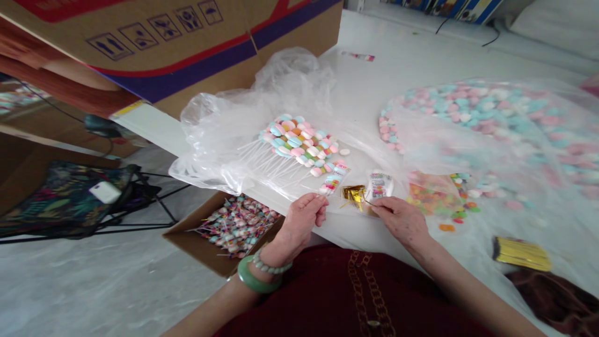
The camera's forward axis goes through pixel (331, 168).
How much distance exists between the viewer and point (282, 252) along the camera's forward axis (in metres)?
0.218

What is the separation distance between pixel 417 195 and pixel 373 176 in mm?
114

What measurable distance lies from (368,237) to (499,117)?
17.86 inches

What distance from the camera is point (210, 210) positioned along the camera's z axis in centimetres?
61.9

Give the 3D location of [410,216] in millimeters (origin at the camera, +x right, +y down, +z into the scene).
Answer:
(129, 104, 244)

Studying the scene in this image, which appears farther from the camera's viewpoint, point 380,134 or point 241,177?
point 380,134

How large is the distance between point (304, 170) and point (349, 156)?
0.127 meters

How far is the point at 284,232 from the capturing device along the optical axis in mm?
229

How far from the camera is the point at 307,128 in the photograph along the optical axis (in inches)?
12.48

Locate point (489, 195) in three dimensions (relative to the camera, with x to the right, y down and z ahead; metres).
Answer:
(0.376, 0.085, 0.358)

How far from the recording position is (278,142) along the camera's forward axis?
326 millimetres

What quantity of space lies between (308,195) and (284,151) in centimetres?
13.6

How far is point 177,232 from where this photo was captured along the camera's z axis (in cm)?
55.8

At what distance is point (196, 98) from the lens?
0.305m

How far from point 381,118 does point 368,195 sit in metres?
0.289

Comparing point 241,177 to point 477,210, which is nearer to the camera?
point 241,177

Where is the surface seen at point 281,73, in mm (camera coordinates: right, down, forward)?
(-127, -327, 388)

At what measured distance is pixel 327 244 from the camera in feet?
1.058

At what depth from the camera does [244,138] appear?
373mm

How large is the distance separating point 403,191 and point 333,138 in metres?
0.244
